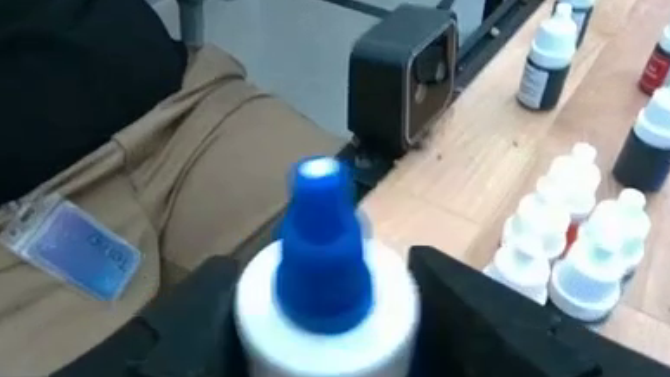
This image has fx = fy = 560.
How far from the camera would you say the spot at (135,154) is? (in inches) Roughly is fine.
Its depth is about 20 in.

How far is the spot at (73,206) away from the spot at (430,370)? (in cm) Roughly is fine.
~46 cm

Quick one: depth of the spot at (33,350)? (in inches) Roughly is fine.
Approximately 17 in.

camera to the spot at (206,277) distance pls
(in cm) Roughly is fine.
It's 9 cm away.

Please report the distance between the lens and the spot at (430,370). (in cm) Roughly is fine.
10 cm from the camera.

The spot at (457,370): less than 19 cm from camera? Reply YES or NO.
YES

